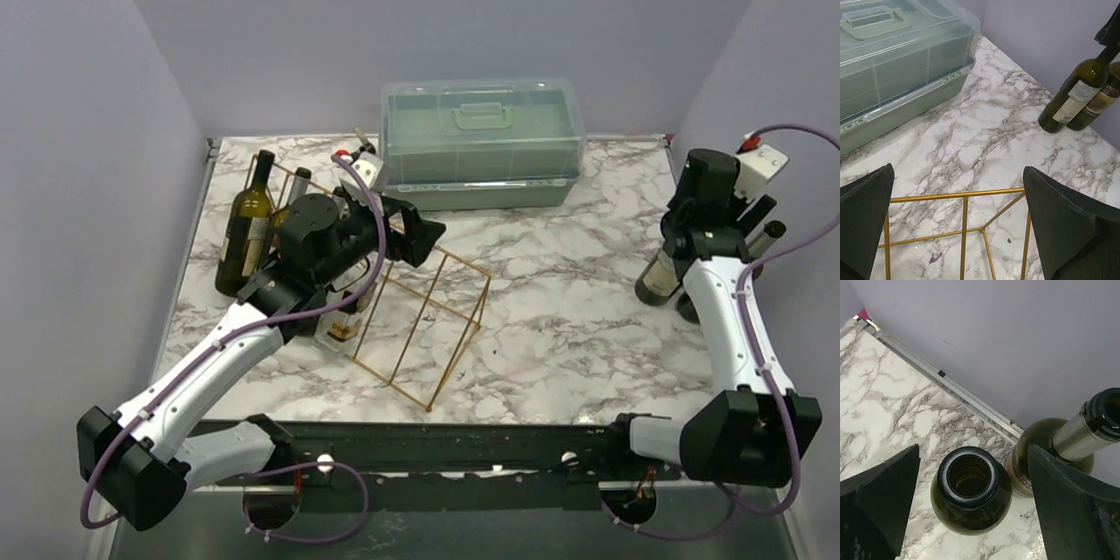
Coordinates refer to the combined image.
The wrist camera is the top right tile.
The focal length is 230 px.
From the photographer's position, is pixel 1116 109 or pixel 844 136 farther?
pixel 1116 109

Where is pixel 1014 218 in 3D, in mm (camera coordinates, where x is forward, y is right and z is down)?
(477, 72, 162)

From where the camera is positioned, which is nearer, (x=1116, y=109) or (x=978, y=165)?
(x=978, y=165)

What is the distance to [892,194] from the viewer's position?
0.431 meters

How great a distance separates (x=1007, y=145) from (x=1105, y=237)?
1.709 ft

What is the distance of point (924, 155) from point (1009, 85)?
0.371m

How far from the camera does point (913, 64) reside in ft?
1.314

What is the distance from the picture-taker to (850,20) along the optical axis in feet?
1.171

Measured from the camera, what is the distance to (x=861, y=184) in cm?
10.6

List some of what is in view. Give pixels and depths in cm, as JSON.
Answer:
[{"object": "wine rack", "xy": [963, 233], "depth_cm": 26.2}]

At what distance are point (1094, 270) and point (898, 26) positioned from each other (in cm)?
43.1

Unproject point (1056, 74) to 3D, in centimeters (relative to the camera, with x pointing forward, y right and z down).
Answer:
(76.8, 25.0, -21.7)

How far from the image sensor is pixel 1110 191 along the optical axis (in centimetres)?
59.3

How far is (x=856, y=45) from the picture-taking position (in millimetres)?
332

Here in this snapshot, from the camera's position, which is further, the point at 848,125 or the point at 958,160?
the point at 958,160

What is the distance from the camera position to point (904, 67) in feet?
1.276

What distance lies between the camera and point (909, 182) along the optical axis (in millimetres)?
454

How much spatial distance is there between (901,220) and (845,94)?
238 mm
